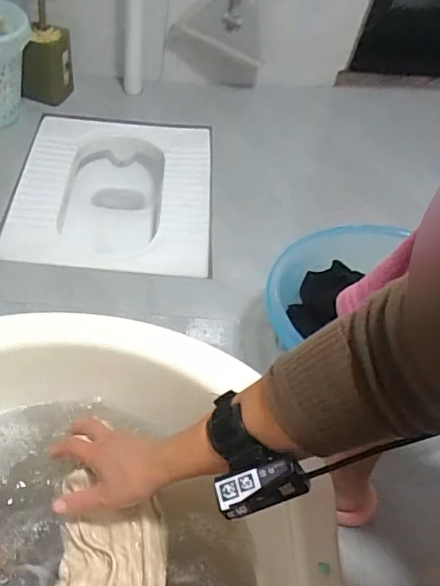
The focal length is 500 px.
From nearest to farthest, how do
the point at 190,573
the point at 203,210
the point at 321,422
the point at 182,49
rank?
1. the point at 321,422
2. the point at 190,573
3. the point at 203,210
4. the point at 182,49

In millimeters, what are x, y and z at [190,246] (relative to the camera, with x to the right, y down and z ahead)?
(-71, -85, 1063)

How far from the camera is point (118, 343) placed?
0.567 m

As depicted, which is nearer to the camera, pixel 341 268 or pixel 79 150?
pixel 341 268

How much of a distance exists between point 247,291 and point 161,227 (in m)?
0.245

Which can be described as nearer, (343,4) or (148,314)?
(148,314)

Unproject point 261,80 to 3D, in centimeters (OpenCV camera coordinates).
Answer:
(8.4, -54.8, 154.9)

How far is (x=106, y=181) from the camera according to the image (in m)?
1.387

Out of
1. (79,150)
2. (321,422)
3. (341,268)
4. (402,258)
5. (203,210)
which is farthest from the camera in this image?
(79,150)

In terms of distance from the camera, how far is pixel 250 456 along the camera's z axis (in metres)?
0.409

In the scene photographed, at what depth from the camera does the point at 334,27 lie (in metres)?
1.567

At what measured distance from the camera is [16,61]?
1245 millimetres

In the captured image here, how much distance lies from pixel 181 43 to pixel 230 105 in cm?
20.7

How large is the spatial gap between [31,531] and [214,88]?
134.0cm

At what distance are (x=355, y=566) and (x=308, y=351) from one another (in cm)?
40.7

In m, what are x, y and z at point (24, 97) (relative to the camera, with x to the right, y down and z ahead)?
(-0.522, -0.497, 1.355)

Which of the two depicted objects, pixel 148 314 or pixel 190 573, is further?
pixel 148 314

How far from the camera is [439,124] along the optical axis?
158.8 cm

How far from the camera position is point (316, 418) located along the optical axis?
0.370m

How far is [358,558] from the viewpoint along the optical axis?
64.0 centimetres

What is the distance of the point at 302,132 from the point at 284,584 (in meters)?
1.279

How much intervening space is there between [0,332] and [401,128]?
132.6 cm

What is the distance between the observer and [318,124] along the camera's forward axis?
1.539m
